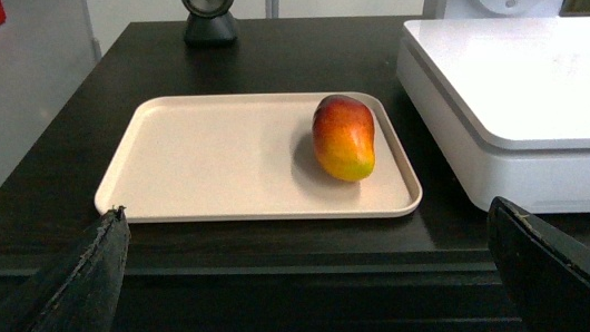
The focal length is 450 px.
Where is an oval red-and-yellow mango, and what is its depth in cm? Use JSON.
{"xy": [345, 135], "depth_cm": 42.4}
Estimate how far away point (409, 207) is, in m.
0.40
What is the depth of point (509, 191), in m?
0.37
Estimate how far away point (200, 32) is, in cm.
75.3
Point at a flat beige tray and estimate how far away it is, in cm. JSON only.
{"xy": [200, 157], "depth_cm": 49.0}
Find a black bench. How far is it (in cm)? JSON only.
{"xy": [255, 54], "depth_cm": 73.2}
